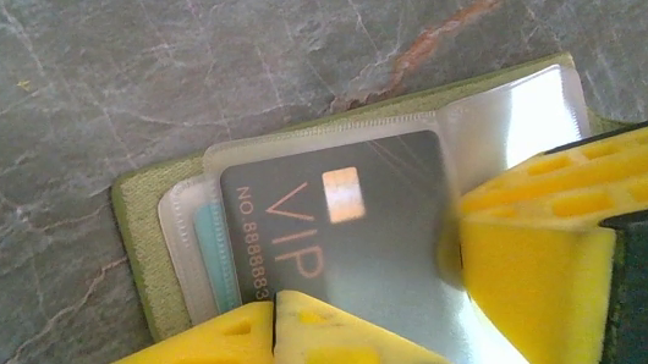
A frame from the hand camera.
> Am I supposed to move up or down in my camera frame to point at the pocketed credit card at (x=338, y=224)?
up
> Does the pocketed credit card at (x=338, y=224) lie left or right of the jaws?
right
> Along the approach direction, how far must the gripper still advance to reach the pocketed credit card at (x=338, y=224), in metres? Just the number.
0.02
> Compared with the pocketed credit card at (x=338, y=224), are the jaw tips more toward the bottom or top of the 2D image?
bottom
